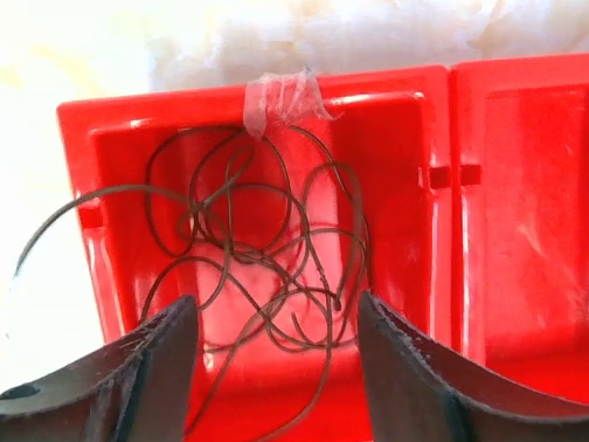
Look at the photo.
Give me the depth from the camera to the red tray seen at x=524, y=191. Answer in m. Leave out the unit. 0.234
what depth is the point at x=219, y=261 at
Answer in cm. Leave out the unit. 22.5
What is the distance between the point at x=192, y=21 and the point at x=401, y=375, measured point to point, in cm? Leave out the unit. 17.8
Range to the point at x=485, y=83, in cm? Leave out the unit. 14.4
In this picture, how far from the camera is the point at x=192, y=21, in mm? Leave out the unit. 206
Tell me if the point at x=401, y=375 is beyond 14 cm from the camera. No.
